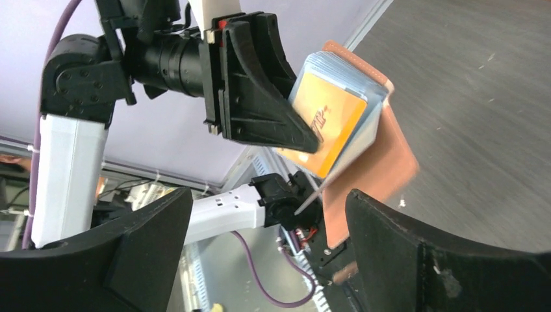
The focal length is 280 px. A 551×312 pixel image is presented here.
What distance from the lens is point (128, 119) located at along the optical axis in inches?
24.90

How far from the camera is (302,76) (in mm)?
219

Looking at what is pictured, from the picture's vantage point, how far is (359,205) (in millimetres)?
125

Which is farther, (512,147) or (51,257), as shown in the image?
(512,147)

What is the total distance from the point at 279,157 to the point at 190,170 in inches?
10.84

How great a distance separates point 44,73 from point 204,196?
25.01 inches

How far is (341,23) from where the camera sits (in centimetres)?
64.8

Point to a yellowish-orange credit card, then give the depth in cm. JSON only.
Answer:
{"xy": [325, 123], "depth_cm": 22.9}

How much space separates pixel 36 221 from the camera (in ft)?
1.030

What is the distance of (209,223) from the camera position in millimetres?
429

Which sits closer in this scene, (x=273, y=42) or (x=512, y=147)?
(x=273, y=42)

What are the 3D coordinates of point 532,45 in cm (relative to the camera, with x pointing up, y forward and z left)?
(14.8, 36.4, -34.0)

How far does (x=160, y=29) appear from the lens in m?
0.258

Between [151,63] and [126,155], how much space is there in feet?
1.634

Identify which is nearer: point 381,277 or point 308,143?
point 381,277

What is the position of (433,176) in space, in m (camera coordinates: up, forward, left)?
(-0.025, 0.414, -0.240)

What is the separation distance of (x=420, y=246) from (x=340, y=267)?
452mm

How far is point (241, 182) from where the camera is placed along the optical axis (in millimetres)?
791
